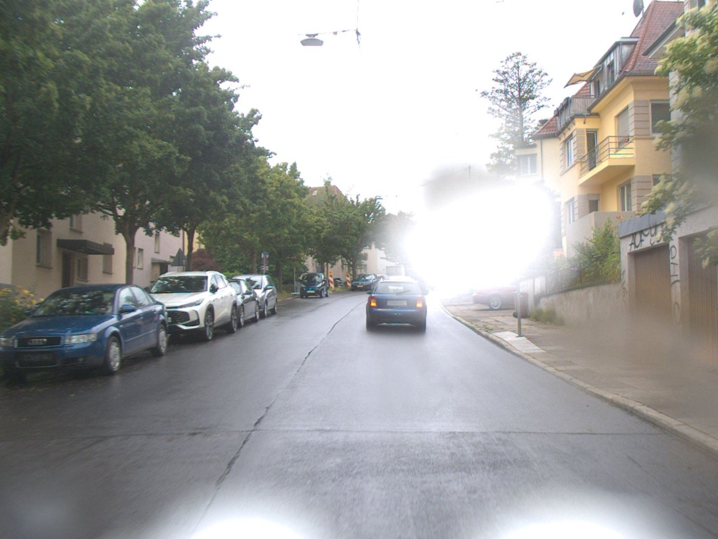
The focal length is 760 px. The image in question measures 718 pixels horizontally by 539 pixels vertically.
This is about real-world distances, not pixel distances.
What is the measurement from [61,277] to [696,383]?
21.3 m

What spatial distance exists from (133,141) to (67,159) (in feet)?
8.90

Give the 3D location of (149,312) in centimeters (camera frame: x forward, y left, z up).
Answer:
(1462, 396, -78)

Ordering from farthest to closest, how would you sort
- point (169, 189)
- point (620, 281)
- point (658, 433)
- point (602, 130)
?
point (602, 130) > point (169, 189) > point (620, 281) > point (658, 433)

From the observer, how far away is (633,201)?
31.3 metres

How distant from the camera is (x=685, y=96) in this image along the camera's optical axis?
362 inches

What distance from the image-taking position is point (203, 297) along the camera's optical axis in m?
18.7

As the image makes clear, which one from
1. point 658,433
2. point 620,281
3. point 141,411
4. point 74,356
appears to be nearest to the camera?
point 658,433

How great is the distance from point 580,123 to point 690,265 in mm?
24537

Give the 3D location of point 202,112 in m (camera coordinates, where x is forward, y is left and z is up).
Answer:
(20.80, 4.23, 4.05)

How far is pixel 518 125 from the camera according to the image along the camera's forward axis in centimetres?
7862

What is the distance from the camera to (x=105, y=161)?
1560 centimetres

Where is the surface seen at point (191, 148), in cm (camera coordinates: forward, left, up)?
(2195, 477, 328)

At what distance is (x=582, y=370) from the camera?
1239 cm

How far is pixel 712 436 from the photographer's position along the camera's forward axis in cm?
690

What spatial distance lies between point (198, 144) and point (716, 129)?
15621 mm

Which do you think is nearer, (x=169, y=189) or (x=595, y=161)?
(x=169, y=189)

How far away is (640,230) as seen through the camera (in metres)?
15.2

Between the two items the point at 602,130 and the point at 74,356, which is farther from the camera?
the point at 602,130

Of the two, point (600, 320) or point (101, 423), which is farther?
point (600, 320)

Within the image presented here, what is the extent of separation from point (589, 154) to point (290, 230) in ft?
62.4

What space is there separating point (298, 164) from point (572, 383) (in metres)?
40.6

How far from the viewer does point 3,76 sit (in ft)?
34.5
